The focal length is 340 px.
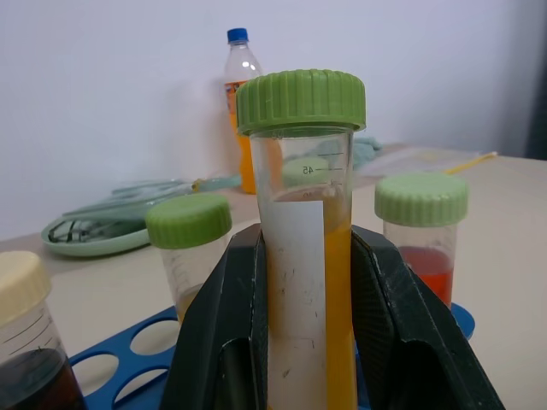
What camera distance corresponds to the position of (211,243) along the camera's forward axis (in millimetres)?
137

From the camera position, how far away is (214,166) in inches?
23.36

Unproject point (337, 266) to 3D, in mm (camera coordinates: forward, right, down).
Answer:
(82, 15, 15)

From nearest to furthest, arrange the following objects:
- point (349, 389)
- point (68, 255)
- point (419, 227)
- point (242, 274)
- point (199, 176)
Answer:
point (242, 274) → point (349, 389) → point (419, 227) → point (68, 255) → point (199, 176)

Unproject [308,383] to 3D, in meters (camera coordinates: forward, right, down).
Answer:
(0.085, 0.009, 0.045)

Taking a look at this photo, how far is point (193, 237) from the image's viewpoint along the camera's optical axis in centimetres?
13.2

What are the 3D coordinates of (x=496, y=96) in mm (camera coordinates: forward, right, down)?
(895, 593, -294)

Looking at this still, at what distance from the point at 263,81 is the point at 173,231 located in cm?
7.7

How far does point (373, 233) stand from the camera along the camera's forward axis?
8.5 centimetres

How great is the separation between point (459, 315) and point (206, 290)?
0.482 feet

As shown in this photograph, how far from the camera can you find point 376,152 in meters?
0.73

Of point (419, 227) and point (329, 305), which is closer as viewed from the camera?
point (329, 305)

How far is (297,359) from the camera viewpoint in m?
0.08

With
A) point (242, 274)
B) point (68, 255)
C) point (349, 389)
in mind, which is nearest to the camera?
point (242, 274)

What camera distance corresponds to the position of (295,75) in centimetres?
7.1

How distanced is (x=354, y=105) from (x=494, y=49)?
3.379 feet

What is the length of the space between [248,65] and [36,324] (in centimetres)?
47.9

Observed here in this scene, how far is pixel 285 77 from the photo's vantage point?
0.07m

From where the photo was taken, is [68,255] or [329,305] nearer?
[329,305]

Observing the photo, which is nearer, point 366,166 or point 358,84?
point 358,84

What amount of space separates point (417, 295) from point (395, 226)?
0.242 feet

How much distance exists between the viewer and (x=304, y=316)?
82mm

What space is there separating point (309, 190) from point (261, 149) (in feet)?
0.05
